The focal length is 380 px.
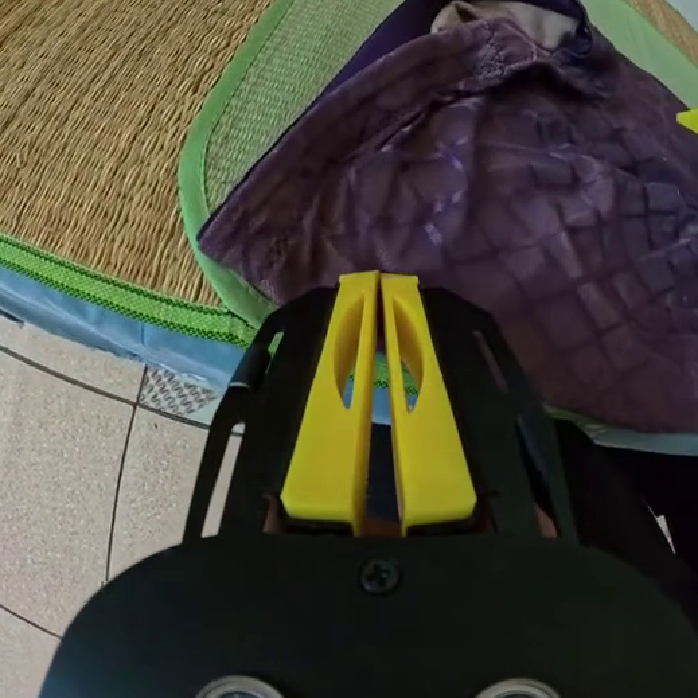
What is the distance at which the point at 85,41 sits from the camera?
21.3 centimetres

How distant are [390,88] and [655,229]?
32.0 cm

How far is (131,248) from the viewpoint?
0.219m

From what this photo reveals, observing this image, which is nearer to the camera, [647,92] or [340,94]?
[340,94]

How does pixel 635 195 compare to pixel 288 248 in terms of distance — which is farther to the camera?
pixel 635 195

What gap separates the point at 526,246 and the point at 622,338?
12.6 centimetres

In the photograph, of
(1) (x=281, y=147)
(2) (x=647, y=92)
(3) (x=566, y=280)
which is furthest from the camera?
(2) (x=647, y=92)

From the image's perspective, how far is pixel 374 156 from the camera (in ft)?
0.824

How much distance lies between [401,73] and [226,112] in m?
0.138

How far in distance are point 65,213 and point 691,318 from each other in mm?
608

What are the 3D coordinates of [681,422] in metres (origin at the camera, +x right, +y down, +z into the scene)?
(0.332, 0.090, 0.290)

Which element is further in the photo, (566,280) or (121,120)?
(566,280)

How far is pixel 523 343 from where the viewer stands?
0.857 feet

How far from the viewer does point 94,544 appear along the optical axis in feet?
2.649

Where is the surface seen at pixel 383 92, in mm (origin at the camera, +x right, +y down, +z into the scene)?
(23, -190, 239)

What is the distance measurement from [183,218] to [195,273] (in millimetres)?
38

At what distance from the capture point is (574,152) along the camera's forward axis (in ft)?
0.975

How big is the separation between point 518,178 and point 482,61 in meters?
0.116

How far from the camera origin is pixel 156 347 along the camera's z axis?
0.262 meters

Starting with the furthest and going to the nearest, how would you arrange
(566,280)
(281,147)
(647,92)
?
1. (647,92)
2. (566,280)
3. (281,147)

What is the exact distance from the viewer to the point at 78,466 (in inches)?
32.02

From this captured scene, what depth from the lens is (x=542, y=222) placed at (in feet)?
0.914

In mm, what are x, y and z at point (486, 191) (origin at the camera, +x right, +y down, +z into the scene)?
(109, -124, 270)
